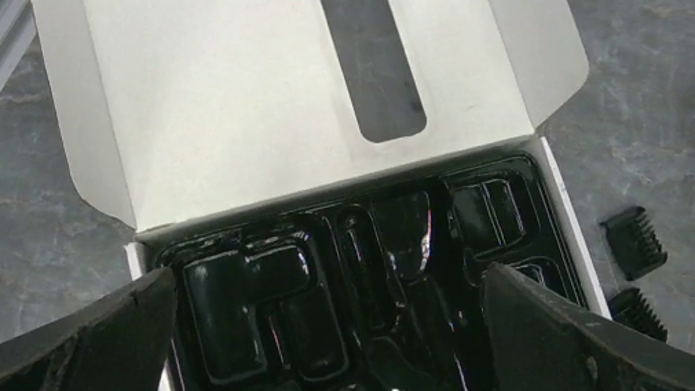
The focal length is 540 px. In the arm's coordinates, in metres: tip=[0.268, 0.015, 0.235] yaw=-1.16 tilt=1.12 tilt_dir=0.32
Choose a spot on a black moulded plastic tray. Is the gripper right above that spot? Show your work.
Black moulded plastic tray: pixel (332, 362)
Going straight down, the gripper lands at: (278, 314)
Error right in the image ≈ 0.032 m
Error up in the image ≈ -0.029 m
Image right, in the arm's axes = (cos(yaw), sin(yaw)) = (cos(-1.16), sin(-1.16)) = (0.399, -0.917)
Image up, in the arm's axes = (-sin(yaw), cos(yaw)) = (0.917, 0.399)
Move = error right * image right + error up * image up = 0.032 * (0.399, -0.917) + (-0.029) * (0.917, 0.399) = (-0.014, -0.041) m
New position = tip + move = (0.268, 0.015) + (-0.014, -0.041) = (0.254, -0.026) m
Length of the move = sqrt((-0.014)^2 + (-0.041)^2) = 0.043 m
Lined up (within 0.02 m)? 0.043 >= 0.02, so no
